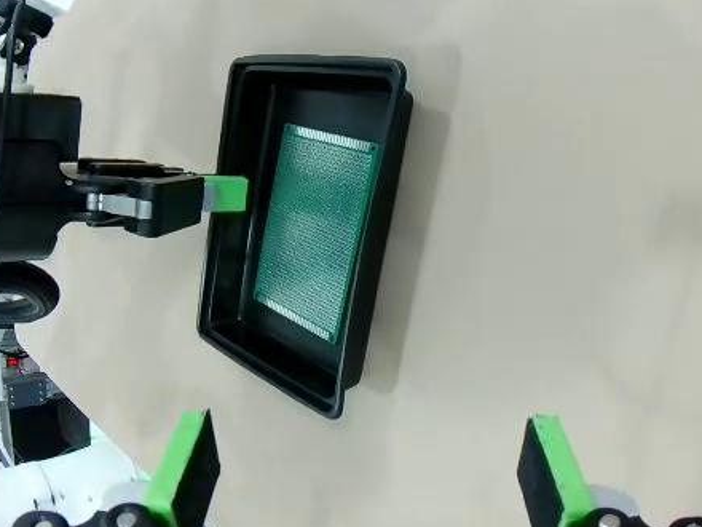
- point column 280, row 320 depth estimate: 0.373 meters
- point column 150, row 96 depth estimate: 0.483 meters
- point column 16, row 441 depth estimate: 2.280 meters
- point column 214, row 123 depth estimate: 0.416 meters
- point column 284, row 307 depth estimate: 0.369 meters
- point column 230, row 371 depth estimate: 0.413 meters
